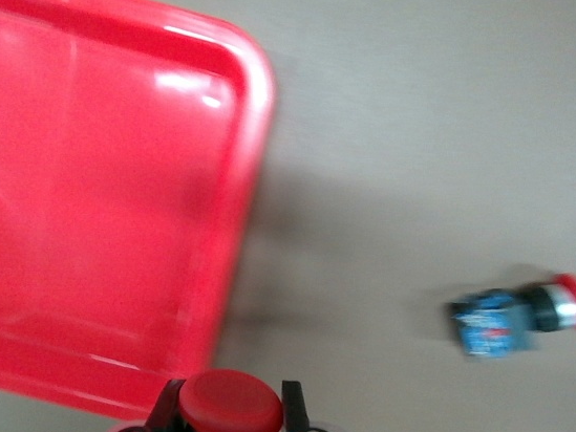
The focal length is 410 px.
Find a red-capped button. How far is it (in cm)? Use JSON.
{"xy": [230, 407], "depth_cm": 13.6}
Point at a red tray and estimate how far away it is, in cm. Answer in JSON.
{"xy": [94, 124], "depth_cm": 26.0}
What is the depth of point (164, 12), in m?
0.214
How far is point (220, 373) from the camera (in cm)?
15.7
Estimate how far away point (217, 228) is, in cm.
24.8
